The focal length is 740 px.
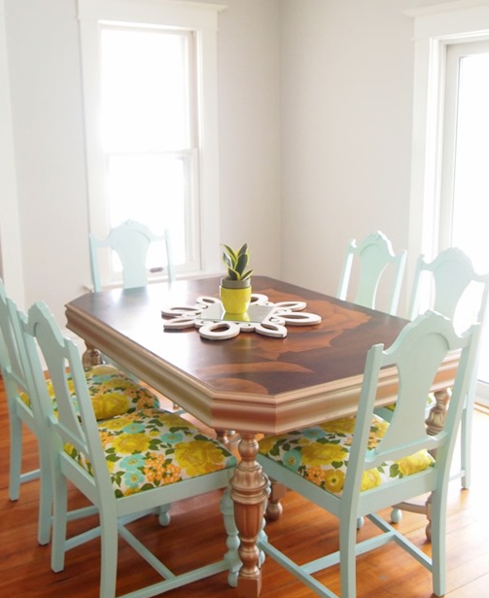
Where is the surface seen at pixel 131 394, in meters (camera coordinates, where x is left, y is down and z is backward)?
(0.43, 0.36, -2.80)

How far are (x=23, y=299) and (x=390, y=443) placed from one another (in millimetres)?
2881

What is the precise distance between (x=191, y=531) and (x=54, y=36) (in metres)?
2.93

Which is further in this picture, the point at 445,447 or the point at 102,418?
the point at 102,418

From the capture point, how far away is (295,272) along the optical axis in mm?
5257

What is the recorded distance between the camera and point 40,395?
2441 mm

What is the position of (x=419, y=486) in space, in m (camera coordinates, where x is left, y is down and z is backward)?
(-0.54, 0.58, -2.30)

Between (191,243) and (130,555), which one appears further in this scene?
(191,243)

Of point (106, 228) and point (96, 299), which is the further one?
point (106, 228)

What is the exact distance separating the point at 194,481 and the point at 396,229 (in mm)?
2552

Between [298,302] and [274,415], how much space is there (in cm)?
110

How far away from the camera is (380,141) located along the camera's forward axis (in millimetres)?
4398

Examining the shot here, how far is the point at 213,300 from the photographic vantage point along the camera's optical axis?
10.4 ft

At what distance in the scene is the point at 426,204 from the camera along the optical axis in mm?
4178

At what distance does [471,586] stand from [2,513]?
1.77m

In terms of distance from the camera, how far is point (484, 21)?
12.0ft

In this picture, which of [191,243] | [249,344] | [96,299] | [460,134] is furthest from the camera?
[191,243]

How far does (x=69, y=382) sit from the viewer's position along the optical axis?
10.1 feet

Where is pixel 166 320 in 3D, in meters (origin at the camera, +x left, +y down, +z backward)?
(0.30, 0.08, -2.88)

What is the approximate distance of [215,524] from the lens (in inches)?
111

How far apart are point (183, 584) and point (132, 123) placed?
10.3 feet

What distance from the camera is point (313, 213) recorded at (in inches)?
197

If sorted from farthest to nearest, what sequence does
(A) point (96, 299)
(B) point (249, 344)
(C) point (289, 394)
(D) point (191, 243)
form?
(D) point (191, 243) > (A) point (96, 299) > (B) point (249, 344) > (C) point (289, 394)
